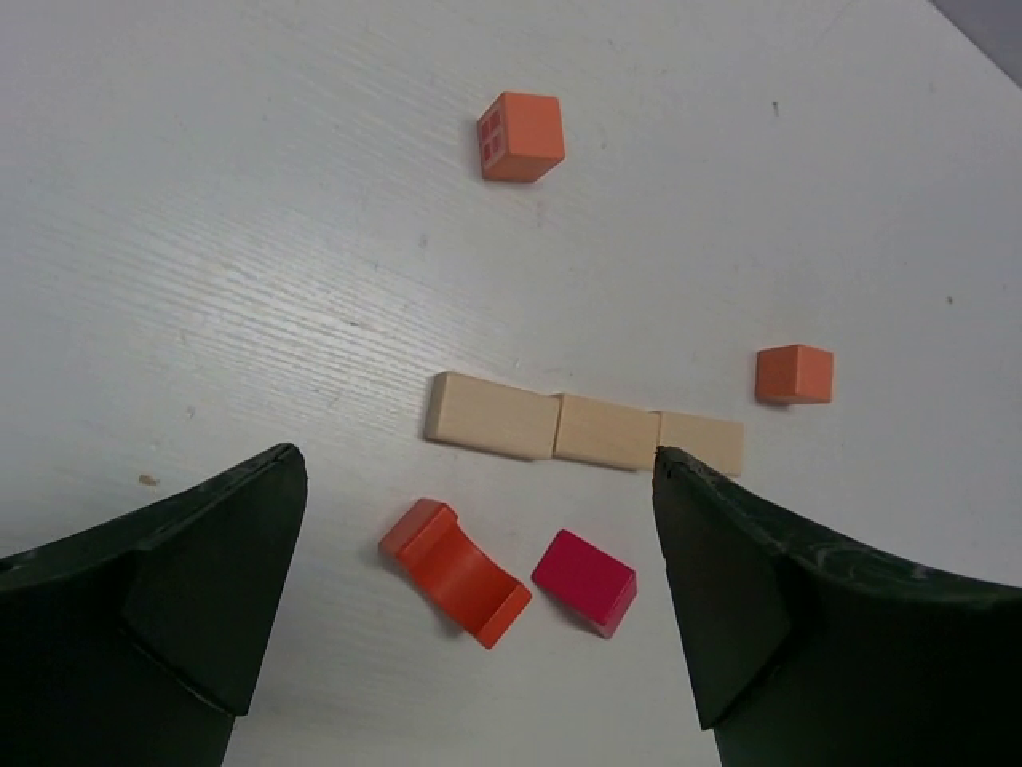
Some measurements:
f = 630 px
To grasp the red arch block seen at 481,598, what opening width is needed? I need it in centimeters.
2.9 cm

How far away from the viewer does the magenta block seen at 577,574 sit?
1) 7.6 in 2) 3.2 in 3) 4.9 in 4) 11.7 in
4

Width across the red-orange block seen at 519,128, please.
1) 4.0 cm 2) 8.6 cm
1

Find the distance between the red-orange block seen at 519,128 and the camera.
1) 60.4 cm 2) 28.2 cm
2

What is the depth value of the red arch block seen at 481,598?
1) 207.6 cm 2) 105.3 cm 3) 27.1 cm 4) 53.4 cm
3

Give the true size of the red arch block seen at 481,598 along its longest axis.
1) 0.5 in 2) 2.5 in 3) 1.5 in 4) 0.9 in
2

